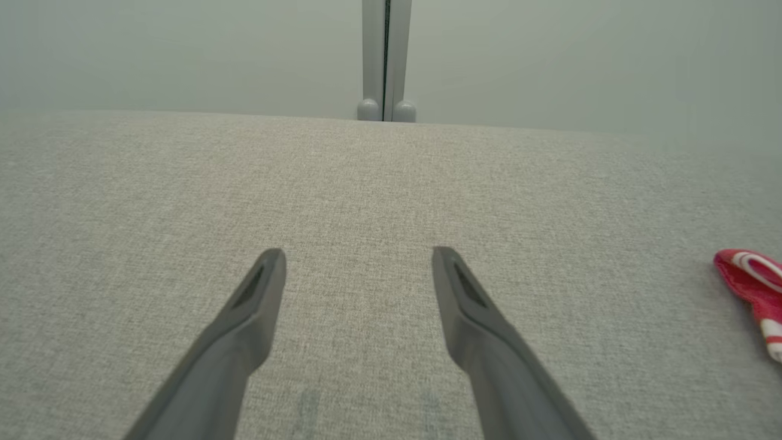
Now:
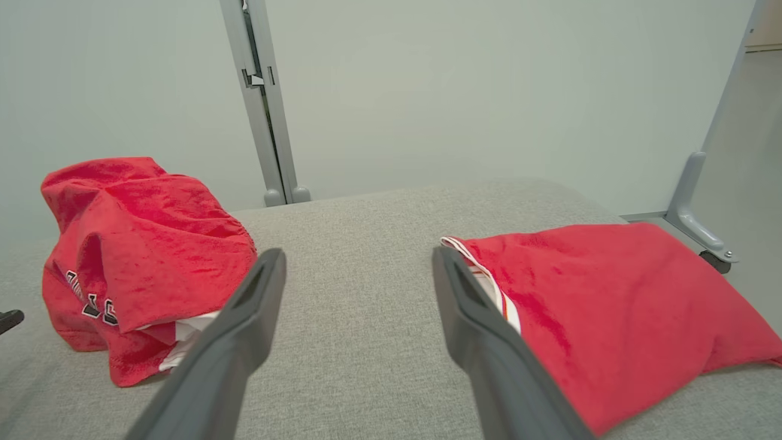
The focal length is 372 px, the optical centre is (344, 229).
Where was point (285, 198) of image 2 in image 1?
[383, 114]
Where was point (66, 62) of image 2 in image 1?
out of view
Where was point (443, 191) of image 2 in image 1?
[673, 152]
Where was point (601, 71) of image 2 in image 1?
out of view
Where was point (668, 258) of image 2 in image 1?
out of view
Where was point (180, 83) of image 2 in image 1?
out of view
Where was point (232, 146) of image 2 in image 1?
[332, 34]
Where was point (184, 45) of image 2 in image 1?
out of view
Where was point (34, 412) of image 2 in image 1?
out of view
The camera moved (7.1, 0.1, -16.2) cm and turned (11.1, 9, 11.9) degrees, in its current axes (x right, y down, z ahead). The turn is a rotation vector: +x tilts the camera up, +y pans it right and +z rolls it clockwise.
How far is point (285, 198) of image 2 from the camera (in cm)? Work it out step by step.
In image 1: (383, 114)
Lens distortion: small
With the camera's turn undone = (383, 114) rotated by (-11.1, -9, -11.9) degrees = (308, 190)
Disparity in x = 308 - 285 = 23 px
Pixels from centre = 308 - 344 = -36 px
Depth = (focal length * move right - pixels from centre * move ahead) / disparity = (372 * 7.1 - (-36) * (-16.2)) / 23 = (2641.2 - 583.2) / 23 = 2058 / 23 = 89.5 cm
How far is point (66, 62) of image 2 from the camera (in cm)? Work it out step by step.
In image 1: out of view, so can't triangulate
Estimated depth ≈ 69.0 cm
